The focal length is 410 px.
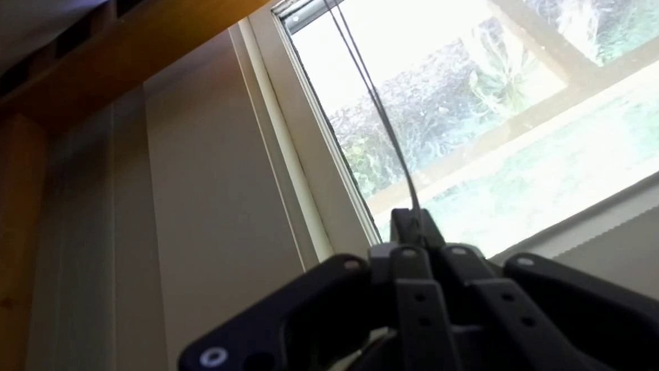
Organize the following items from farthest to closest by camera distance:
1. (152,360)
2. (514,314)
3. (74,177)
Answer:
(74,177)
(152,360)
(514,314)

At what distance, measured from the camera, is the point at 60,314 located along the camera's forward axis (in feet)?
1.512

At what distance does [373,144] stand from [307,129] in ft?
0.269

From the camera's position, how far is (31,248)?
15.83 inches

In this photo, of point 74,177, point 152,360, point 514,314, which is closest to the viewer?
point 514,314

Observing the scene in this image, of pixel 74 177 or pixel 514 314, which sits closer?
pixel 514 314

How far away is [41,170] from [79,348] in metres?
0.196

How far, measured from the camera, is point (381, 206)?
0.439 metres

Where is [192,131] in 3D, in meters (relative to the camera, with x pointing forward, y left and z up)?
(0.493, 0.163, 0.064)

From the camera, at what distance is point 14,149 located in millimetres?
447

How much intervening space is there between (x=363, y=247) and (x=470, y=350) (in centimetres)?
30.5

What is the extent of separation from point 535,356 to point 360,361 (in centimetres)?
3.4

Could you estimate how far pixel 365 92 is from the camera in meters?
0.541

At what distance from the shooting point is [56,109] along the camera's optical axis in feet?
1.585

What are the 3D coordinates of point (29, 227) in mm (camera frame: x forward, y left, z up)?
(413, 295, -41)

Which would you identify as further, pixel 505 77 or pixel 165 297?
pixel 505 77

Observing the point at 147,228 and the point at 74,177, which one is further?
the point at 74,177

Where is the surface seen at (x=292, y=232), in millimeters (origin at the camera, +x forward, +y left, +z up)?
(369, 33, -42)

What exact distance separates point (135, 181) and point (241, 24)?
273 mm

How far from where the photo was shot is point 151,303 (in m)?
0.401

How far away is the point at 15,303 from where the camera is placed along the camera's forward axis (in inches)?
14.32

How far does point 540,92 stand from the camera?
445mm

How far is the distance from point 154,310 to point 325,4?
0.508 meters
